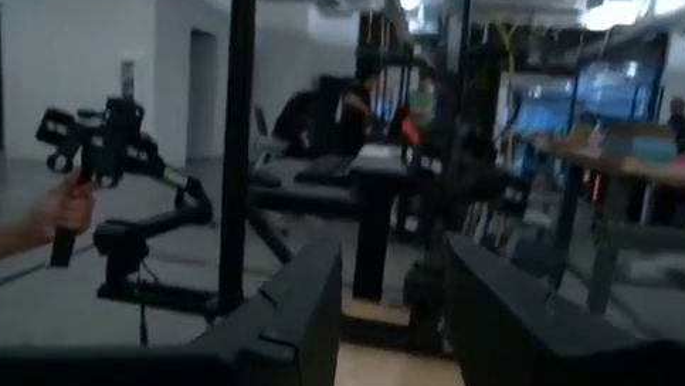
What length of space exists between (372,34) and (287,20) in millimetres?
985

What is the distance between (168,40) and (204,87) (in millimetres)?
707

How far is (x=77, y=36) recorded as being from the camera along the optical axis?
506.7cm

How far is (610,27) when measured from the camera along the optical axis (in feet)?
15.913

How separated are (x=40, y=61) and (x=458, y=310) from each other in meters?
6.212

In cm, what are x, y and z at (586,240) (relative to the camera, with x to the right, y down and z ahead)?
(171.5, 33.3, 323.5)

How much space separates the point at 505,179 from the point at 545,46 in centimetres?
491.0

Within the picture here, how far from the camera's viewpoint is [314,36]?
17.145ft

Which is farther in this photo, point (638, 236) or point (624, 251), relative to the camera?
point (624, 251)

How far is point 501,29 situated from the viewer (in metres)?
4.886

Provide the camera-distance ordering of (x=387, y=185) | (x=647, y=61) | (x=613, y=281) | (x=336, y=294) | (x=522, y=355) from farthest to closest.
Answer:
(x=647, y=61) → (x=613, y=281) → (x=387, y=185) → (x=336, y=294) → (x=522, y=355)

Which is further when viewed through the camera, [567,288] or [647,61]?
[647,61]

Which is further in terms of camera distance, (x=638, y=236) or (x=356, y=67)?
(x=356, y=67)

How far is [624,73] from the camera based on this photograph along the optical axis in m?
4.885

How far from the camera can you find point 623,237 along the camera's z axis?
2.410 metres

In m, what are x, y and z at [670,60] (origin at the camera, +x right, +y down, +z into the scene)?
(3.466, -1.403, 4.771)

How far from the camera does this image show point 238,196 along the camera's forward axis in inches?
31.49

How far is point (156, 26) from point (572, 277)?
15.810 ft

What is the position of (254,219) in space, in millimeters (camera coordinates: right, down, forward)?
(-159, 47, 835)

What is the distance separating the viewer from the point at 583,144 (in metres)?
2.902

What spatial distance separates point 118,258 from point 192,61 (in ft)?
16.822

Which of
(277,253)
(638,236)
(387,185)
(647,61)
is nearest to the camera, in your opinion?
(277,253)

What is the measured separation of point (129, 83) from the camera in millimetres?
5174
